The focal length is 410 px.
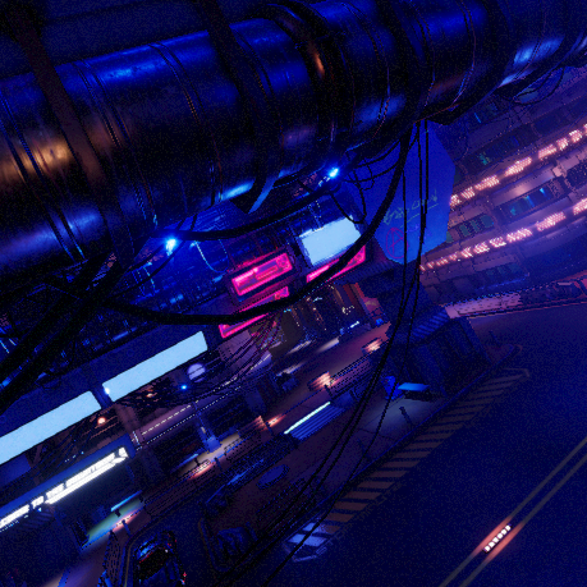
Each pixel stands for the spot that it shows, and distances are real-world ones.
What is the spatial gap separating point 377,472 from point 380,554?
510 centimetres

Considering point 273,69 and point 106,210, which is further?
point 273,69

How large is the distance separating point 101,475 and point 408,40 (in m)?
16.4

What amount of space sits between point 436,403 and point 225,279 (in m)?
13.4

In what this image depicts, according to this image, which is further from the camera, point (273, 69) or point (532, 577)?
point (532, 577)

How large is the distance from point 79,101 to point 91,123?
0.21 metres

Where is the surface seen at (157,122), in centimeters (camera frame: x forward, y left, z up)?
(327, 115, 145)

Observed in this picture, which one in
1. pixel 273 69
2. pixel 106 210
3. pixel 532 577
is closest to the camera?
pixel 106 210

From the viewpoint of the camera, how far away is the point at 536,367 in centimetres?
2179

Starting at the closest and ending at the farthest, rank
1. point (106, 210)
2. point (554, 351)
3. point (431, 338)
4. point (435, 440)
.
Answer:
point (106, 210), point (435, 440), point (554, 351), point (431, 338)

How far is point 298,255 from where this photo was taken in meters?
21.0

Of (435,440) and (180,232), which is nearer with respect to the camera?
(180,232)

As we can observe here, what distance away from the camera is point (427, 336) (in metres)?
25.2

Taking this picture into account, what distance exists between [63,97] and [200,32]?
165cm

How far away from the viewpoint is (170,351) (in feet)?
59.1

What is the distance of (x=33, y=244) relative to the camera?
317cm

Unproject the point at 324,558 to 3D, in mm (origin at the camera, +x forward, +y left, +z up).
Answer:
(16308, -1074, -9659)

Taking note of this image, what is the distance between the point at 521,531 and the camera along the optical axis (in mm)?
13067

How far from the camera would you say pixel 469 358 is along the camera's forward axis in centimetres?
2531

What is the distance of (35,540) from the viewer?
2822 cm

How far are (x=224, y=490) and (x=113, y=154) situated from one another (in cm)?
2493

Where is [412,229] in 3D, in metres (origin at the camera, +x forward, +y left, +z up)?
(22.49, -6.45, 3.58)

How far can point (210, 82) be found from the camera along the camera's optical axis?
3441 millimetres
